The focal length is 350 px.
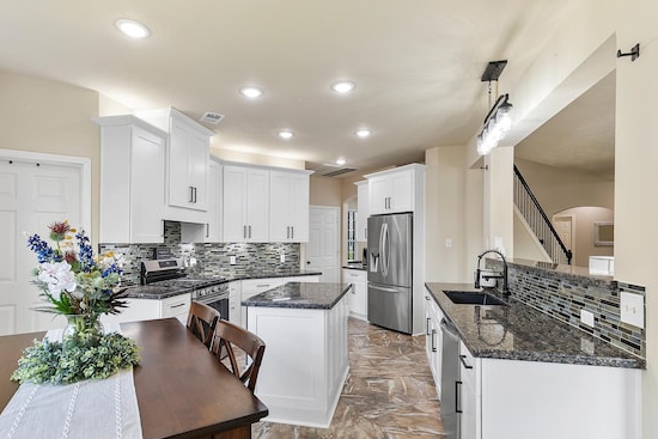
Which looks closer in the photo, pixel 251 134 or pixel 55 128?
pixel 55 128

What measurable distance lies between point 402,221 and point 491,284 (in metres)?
1.87

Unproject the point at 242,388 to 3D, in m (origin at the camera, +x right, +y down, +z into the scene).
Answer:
(-0.31, 0.59, 1.21)

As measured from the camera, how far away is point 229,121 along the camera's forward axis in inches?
153

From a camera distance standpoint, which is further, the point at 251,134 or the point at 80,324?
the point at 251,134

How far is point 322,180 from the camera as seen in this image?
7177 millimetres

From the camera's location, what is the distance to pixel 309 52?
2.46m

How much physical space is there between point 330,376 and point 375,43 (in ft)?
7.82

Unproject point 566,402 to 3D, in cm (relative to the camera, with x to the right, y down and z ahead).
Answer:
(97, 76, 149)

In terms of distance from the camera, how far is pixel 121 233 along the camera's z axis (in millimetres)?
2970

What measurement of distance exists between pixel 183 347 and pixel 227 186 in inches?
135

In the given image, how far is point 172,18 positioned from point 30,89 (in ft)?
5.43

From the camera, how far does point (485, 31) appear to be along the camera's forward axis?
89.2 inches

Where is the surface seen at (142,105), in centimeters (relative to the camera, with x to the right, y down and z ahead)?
(-181, -110, 335)

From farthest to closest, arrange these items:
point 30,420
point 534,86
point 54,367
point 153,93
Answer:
point 153,93 > point 534,86 > point 54,367 > point 30,420

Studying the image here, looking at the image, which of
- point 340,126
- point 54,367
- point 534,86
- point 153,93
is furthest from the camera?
point 340,126

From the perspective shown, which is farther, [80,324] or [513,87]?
[513,87]

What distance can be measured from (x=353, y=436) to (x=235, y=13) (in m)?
2.78

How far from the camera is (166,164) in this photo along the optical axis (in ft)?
11.1

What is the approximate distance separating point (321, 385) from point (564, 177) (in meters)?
6.78

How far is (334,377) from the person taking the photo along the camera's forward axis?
110 inches

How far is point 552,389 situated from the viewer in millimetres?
1503

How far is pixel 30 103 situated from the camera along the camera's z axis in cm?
273
